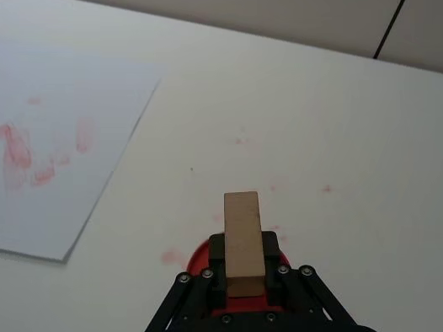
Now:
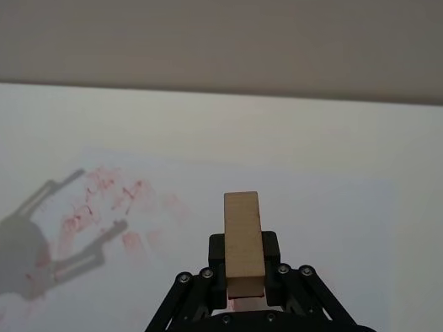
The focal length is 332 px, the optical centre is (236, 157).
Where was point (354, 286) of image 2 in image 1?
[113, 122]
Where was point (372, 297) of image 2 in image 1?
[124, 128]
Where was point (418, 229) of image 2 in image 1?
[170, 94]
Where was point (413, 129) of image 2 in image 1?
[190, 38]
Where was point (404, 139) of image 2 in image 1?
[182, 43]
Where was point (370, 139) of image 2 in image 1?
[157, 41]
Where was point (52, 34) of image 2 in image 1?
out of view
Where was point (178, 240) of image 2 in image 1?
out of view
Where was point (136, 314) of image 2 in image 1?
out of view
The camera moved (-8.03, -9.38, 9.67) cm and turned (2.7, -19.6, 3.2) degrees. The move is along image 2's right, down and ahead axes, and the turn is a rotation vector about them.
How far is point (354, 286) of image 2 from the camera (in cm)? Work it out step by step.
Same point in image 1: (113, 122)
Lens distortion: small
Without the rotation = (113, 122) rotated by (-2.7, 19.6, -3.2) degrees = (231, 143)
Parallax in y = 143 - 286 = -143 px
Pixels from centre = 143 - 157 = -14 px
Depth = (focal length * move down - pixels from centre * move ahead) / parallax = (332 * (-9.38) - (-14) * 9.67) / (-143) = (-3114.16 - (-135.38)) / (-143) = -2978.78 / (-143) = 20.8 cm
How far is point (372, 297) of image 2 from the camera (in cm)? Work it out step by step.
Same point in image 1: (124, 128)
Lens distortion: small
Without the rotation = (124, 128) rotated by (-2.7, 19.6, -3.2) degrees = (241, 148)
Parallax in y = 148 - 297 = -149 px
Pixels from centre = 148 - 157 = -9 px
Depth = (focal length * move down - pixels from centre * move ahead) / parallax = (332 * (-9.38) - (-9) * 9.67) / (-149) = (-3114.16 - (-87.03)) / (-149) = -3027.13 / (-149) = 20.3 cm
